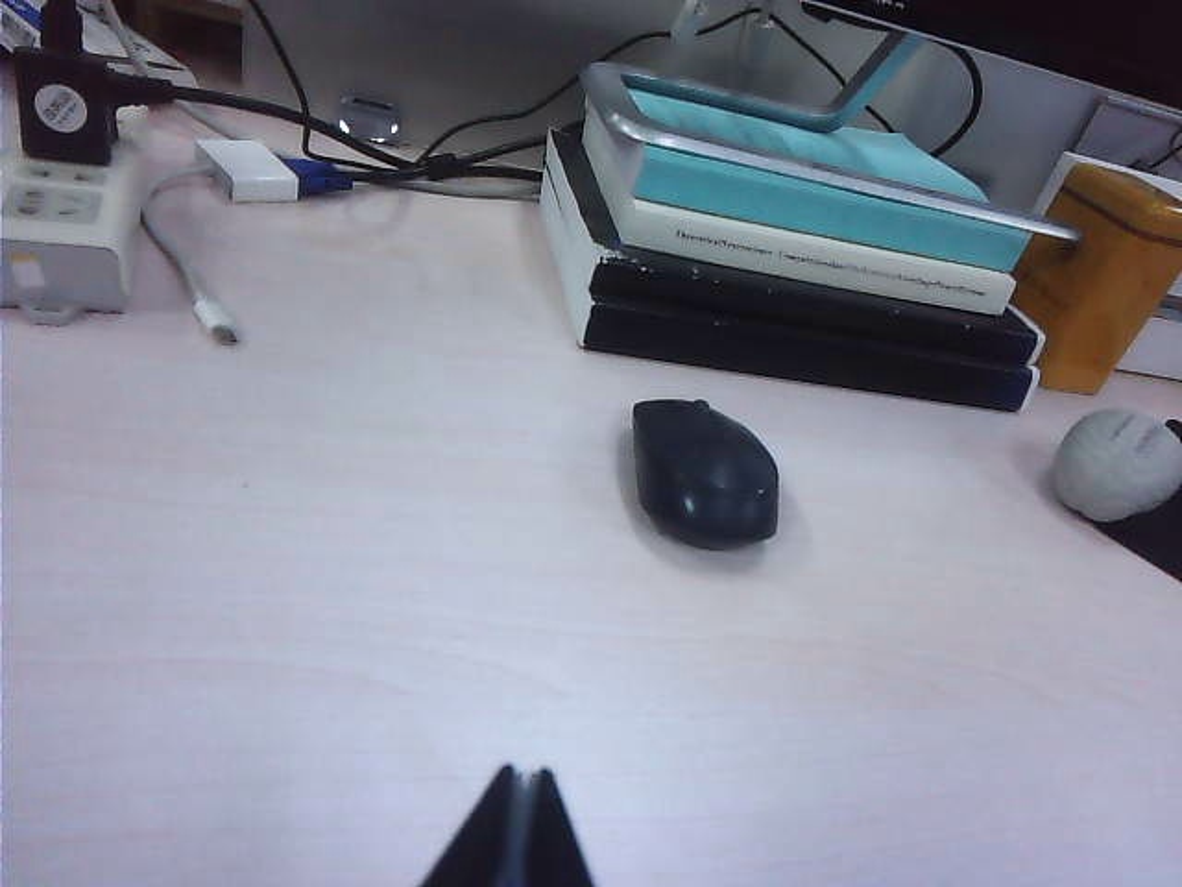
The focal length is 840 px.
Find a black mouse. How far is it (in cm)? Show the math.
Location: (702, 472)
Edges: (636, 474), (778, 474)
Size in the image = 778 - 636 = 142 px
Real size ≈ 6.0 cm
Depth = focal length × real size / size in the image = 840 × 6.0 / 142 = 35.5 cm
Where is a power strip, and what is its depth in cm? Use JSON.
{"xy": [65, 222], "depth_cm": 35.4}
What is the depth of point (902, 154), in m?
0.600
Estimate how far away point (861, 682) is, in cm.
30.9
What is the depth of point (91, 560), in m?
0.264
